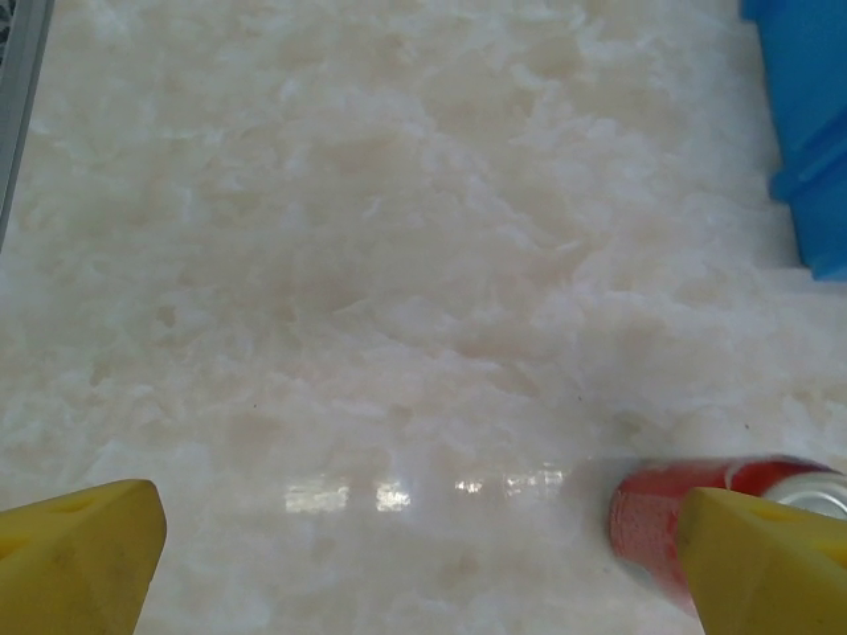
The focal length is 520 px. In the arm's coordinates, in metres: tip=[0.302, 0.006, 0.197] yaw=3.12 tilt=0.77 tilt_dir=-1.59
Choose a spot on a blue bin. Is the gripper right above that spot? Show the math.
Blue bin: at (801, 32)
Spot straight below the gripper: (417, 500)
Gap right in the image ~ 0.222 m
Gap up in the image ~ 0.262 m
Image right, in the arm's axes = (cos(yaw), sin(yaw)) = (cos(3.12), sin(3.12)) = (-1.000, 0.022)
Image up, in the arm's axes = (-sin(yaw), cos(yaw)) = (-0.022, -1.000)
Move = gap right * image right + gap up * image up = 0.222 * (-1.000, 0.022) + 0.262 * (-0.022, -1.000) = (-0.228, -0.257) m
New position = tip + move = (0.302, 0.006) + (-0.228, -0.257) = (0.074, -0.251) m
Length of the move = sqrt((-0.228)**2 + (-0.257)**2) = 0.344 m
Lined up (within 0.02 m)? 0.344 >= 0.02, so no
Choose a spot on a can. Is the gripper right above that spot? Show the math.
Can: at (649, 496)
Spot straight below the gripper: (417, 500)
Gap right in the image ~ 0.097 m
Gap up in the image ~ 0.003 m
Image right, in the arm's axes = (cos(yaw), sin(yaw)) = (cos(3.12), sin(3.12)) = (-1.000, 0.022)
Image up, in the arm's axes = (-sin(yaw), cos(yaw)) = (-0.022, -1.000)
Move = gap right * image right + gap up * image up = 0.097 * (-1.000, 0.022) + 0.003 * (-0.022, -1.000) = (-0.097, -0.001) m
New position = tip + move = (0.302, 0.006) + (-0.097, -0.001) = (0.205, 0.005) m
Length of the move = sqrt((-0.097)**2 + (-0.001)**2) = 0.097 m
Lined up (within 0.02 m)? 0.097 >= 0.02, so no
